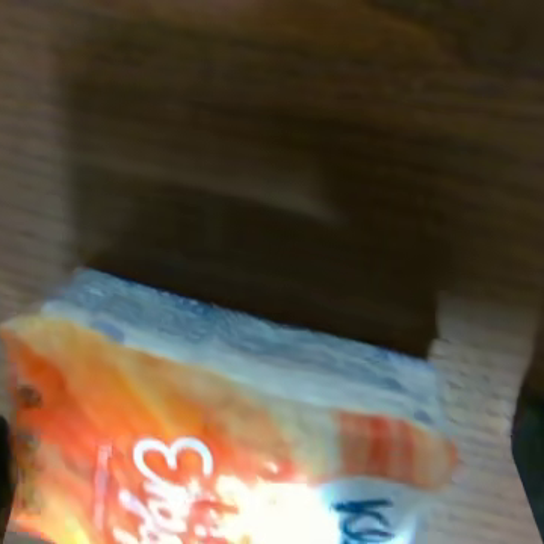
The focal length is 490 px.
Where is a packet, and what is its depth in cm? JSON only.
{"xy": [219, 428], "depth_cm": 7.6}
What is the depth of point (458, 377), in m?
0.097
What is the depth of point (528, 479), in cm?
8.6
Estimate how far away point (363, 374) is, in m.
0.085
